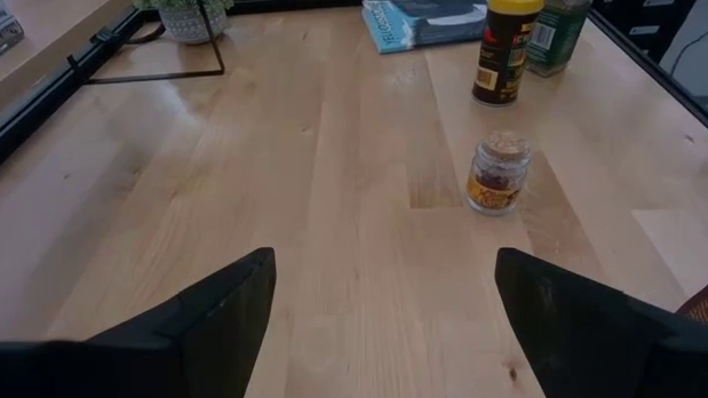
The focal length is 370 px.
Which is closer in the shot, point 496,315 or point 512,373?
point 512,373

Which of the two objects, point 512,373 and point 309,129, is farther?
point 309,129

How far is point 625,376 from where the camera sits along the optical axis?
6.3 cm

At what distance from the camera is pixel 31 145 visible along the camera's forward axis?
403 millimetres

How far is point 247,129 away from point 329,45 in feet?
0.689

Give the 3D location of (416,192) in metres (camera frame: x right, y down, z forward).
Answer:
(0.053, -0.005, 0.313)

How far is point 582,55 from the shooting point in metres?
0.457

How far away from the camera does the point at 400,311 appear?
0.239 m

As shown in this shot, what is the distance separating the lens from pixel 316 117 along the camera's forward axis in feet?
1.317

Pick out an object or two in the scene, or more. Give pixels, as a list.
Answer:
- clear jar (499, 176)

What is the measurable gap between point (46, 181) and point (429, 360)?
1.280ft

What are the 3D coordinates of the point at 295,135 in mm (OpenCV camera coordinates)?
(-60, -65, 382)

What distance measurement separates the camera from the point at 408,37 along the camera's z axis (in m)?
0.510

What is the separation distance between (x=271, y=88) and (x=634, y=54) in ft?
1.444

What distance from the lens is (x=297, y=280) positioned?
0.852ft

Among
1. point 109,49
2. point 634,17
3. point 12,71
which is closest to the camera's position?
point 12,71

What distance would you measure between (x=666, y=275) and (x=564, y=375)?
233 millimetres

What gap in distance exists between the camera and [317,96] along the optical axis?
1.417ft
